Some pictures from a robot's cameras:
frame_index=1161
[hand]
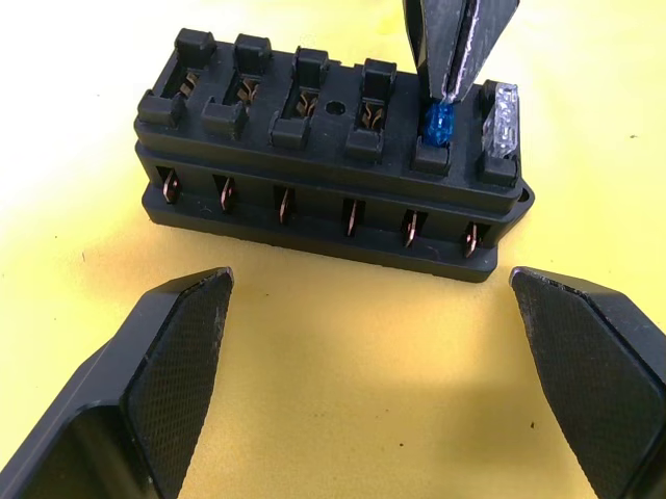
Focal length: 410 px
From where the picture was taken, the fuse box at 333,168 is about 8.9 cm away.
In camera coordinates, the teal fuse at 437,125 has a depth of 8.6 cm.
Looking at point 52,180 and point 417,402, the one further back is point 52,180.
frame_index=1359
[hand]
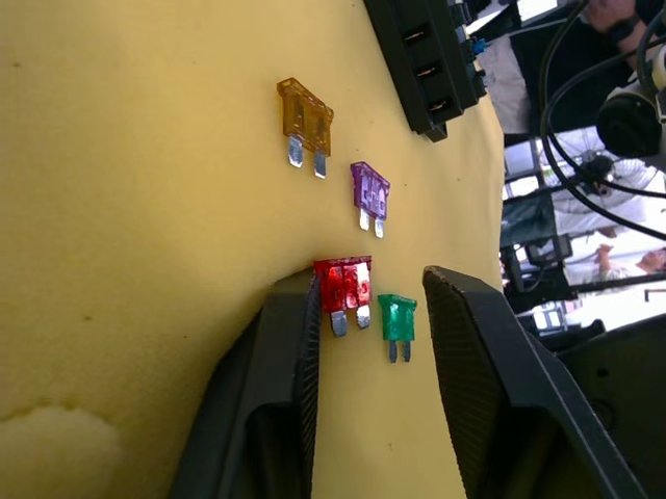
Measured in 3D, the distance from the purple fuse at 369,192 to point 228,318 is 7.1 cm.
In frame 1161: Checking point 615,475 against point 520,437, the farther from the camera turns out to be point 520,437.
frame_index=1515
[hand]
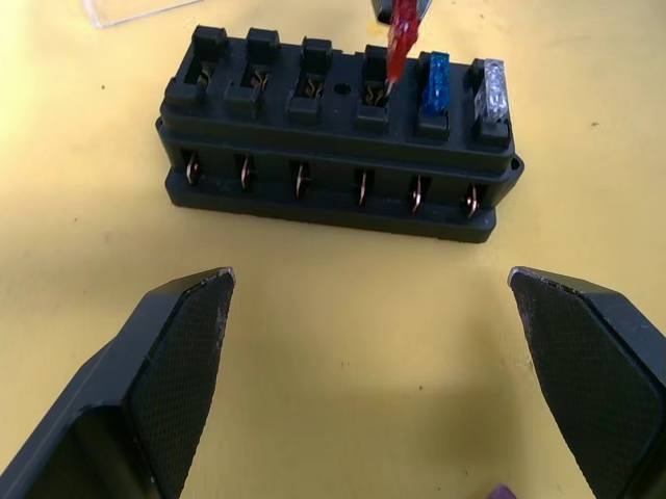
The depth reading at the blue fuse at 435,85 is 10.5 cm.
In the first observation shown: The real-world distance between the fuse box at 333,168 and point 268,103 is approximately 2.4 cm.
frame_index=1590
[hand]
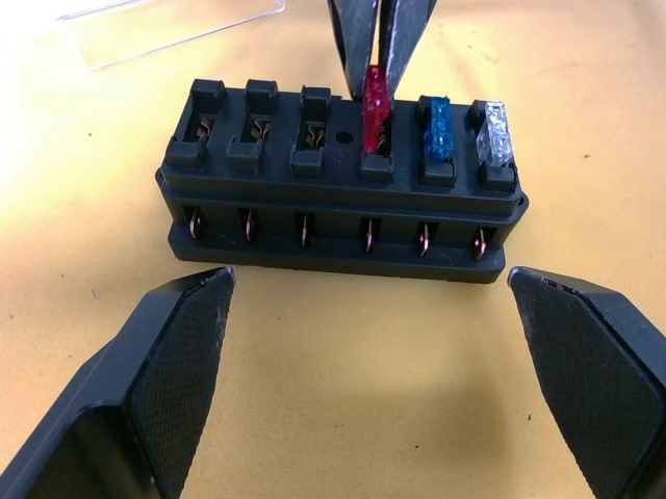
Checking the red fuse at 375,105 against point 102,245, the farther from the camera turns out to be point 102,245.
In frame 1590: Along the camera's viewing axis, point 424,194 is 10.2 cm out.
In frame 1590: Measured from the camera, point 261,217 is 11.3 cm away.
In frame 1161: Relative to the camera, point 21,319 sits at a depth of 9.8 cm.
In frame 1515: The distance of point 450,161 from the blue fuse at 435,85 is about 2.0 cm.
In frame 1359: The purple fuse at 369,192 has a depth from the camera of 13.3 cm.
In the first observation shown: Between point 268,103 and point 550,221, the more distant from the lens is point 550,221.
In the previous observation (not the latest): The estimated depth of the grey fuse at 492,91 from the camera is 10.6 cm.
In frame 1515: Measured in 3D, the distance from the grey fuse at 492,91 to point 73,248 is 12.2 cm.
